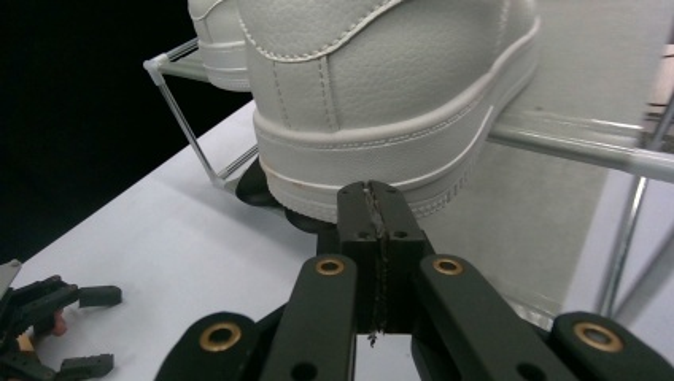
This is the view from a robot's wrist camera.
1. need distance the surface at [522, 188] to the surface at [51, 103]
128.0 cm
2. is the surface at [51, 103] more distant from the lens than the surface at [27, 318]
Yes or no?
yes
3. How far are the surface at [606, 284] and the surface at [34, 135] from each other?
138.3 cm
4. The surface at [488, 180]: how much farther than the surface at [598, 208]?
5.6 cm
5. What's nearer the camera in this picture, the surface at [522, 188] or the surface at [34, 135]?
the surface at [522, 188]
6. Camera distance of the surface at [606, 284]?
29.2 cm
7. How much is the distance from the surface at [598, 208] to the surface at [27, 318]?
57.5 cm
